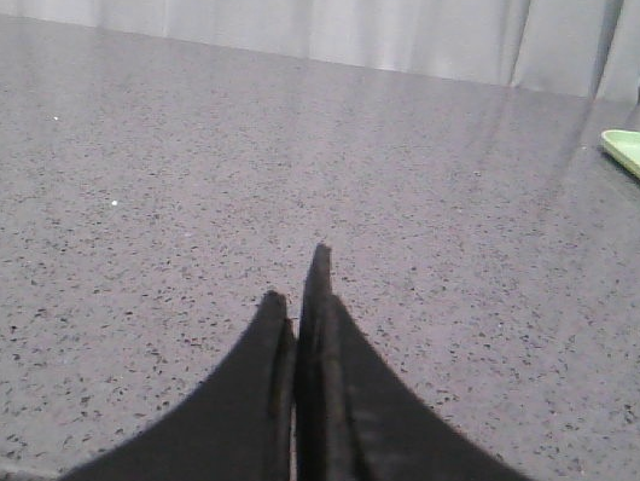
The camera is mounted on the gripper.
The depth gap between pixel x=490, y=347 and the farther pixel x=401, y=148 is 8.7 in.
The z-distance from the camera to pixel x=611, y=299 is 12.3 in.
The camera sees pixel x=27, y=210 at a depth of 12.2 in.
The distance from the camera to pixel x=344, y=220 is 13.8 in.
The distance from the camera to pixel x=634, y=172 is 19.0 in.
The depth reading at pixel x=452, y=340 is 10.3 in.
